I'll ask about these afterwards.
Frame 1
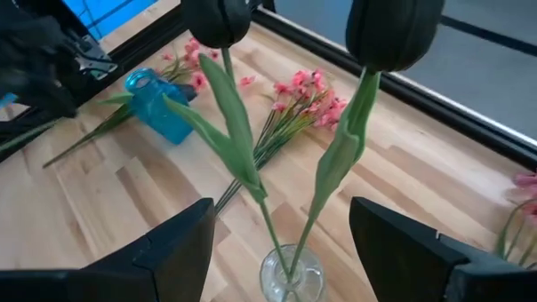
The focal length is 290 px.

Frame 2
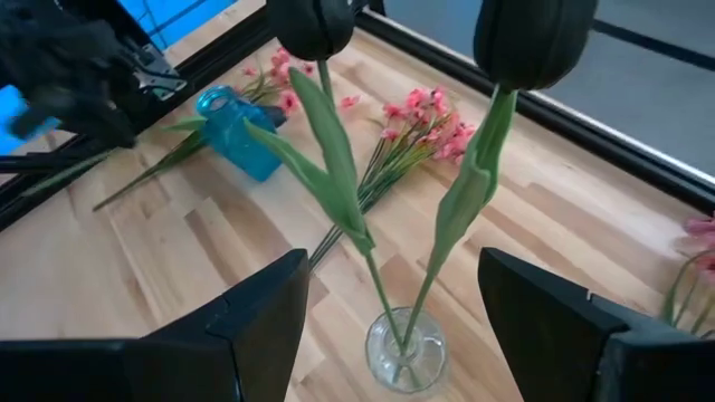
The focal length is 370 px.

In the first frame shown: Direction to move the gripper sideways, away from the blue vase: right.
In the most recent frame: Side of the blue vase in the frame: left.
